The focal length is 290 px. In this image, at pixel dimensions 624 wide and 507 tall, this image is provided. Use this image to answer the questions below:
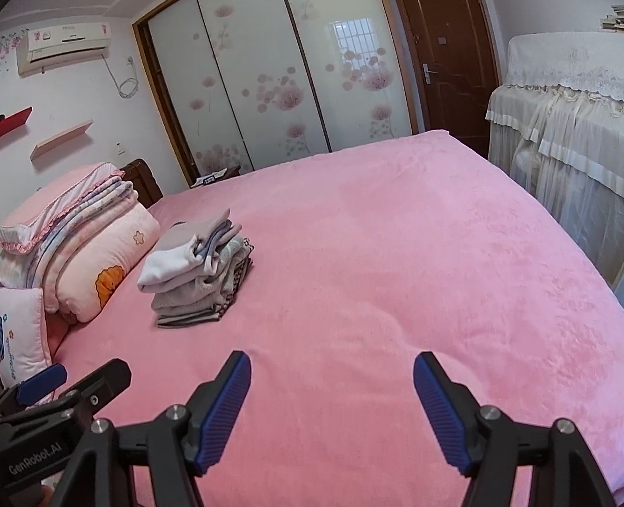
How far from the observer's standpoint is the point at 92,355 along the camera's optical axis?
653 millimetres

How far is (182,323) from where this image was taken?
2.127 ft

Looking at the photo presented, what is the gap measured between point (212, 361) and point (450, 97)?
3.078 metres

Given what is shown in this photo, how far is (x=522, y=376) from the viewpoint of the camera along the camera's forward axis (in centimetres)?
29.7

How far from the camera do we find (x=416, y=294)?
503 mm

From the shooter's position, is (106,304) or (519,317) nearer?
(519,317)

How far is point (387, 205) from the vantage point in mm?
846

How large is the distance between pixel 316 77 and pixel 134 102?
1.591 m

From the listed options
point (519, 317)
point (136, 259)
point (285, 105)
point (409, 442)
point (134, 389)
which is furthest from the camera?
point (285, 105)

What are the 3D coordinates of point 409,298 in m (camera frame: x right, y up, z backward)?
(0.181, -0.083, -0.499)

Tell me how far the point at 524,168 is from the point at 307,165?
1252 millimetres

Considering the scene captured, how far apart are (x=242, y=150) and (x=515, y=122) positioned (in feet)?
7.225

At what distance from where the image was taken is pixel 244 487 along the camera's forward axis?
0.939ft

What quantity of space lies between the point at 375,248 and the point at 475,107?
2.773 m

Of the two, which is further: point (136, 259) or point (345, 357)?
point (136, 259)

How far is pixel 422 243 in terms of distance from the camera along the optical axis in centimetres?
63.0

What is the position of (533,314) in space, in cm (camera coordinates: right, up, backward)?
(37.9, -9.6, -37.1)

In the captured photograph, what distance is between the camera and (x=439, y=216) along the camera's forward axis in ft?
2.320

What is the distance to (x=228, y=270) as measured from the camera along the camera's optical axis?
0.683 meters

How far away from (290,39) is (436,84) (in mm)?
1513

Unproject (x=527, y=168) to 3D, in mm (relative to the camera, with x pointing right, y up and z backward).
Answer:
(1172, 508, -1191)

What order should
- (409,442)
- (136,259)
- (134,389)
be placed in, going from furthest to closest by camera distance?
(136,259), (134,389), (409,442)

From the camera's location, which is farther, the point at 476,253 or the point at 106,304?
the point at 106,304
